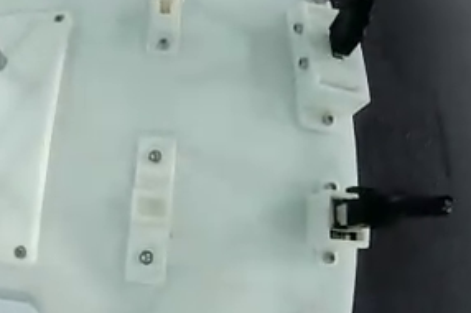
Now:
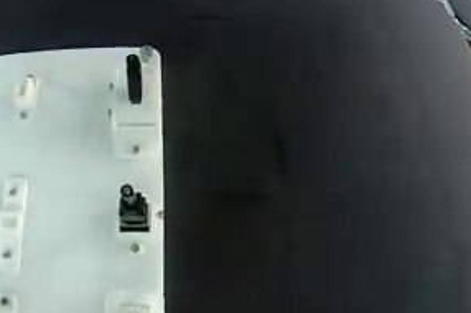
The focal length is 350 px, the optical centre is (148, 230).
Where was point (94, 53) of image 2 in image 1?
out of view
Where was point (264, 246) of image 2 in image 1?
[436, 258]
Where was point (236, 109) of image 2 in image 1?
[411, 89]
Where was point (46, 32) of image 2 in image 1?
out of view
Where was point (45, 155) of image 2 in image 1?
[201, 107]
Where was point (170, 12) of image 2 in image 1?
out of view
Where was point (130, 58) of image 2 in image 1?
out of view
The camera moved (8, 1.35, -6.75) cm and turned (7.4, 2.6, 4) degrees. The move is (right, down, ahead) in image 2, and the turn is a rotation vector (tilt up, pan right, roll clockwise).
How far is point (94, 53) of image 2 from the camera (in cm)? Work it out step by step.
In image 1: out of view, so can't triangulate
Estimated depth ≈ 23.4 cm
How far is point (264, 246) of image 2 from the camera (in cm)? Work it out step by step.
In image 1: (436, 258)
Lens distortion: too large to triangulate
Estimated depth ≈ 21.6 cm
